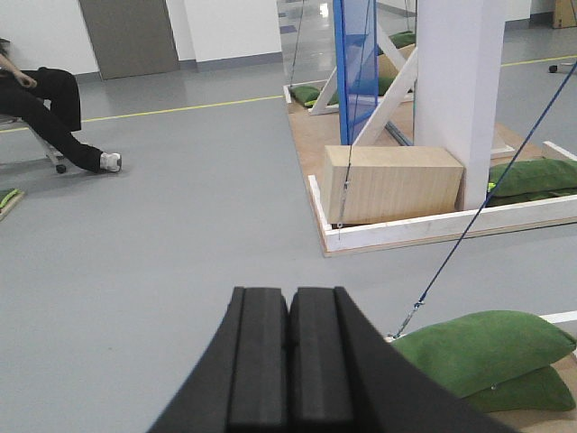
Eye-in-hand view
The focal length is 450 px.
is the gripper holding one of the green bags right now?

No, it isn't.

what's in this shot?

A grey indoor floor with a white-edged wooden platform holding a white post, a wooden block, a blue panel and green bags, with someone sitting at the left edge and dark gripper fingers at the bottom.

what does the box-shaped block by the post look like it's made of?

It looks like wood.

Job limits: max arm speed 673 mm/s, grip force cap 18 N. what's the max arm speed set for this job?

The max arm speed is 673 mm/s.

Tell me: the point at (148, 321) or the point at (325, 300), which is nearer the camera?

Should be the point at (325, 300).

